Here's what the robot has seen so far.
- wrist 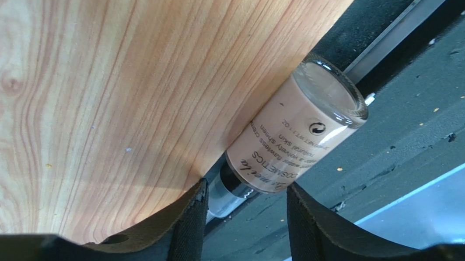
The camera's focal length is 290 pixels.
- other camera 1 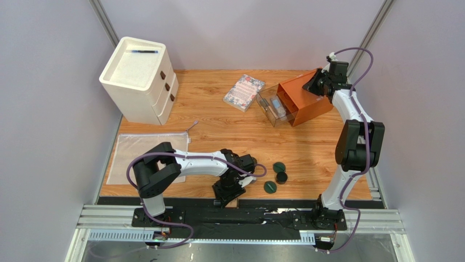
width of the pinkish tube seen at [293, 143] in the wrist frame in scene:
1.2 inches
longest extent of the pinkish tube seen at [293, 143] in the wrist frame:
2.3 inches
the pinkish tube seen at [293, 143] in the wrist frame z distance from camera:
4.1 inches
